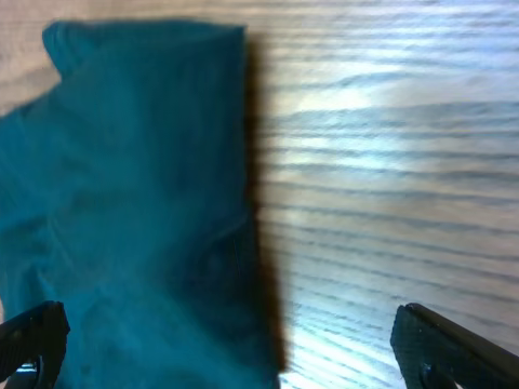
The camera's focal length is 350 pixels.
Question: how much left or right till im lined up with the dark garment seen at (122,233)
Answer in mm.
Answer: 42 mm left

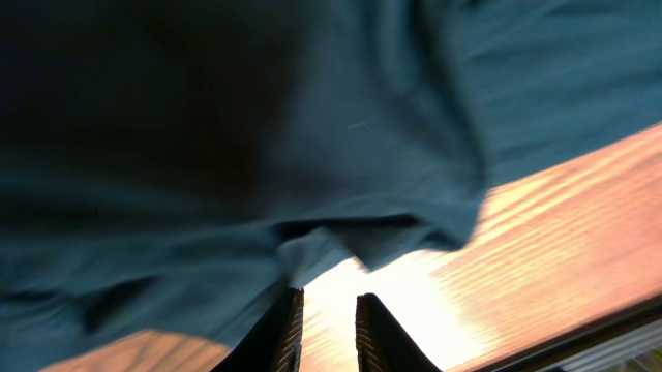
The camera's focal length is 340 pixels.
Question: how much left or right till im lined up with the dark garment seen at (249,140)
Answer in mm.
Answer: 32 mm left

